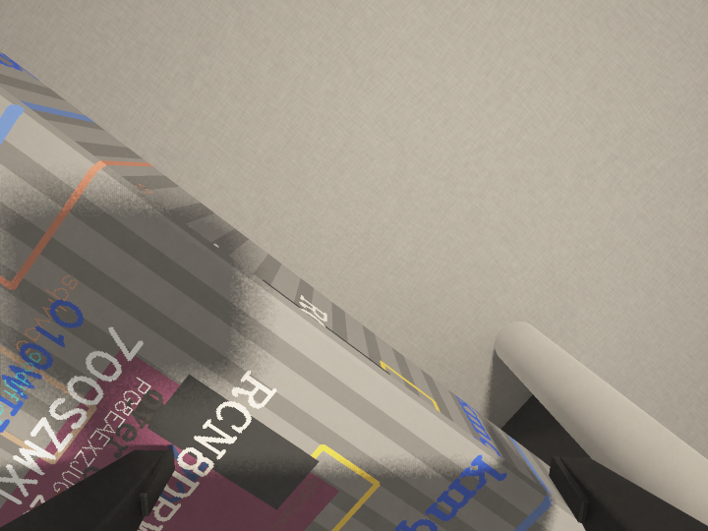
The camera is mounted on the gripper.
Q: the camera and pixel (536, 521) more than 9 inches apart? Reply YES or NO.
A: NO.
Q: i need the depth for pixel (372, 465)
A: Roughly 11.4 centimeters.
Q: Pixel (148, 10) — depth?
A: Roughly 70.7 centimeters.
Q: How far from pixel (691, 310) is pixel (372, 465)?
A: Roughly 101.4 centimeters.
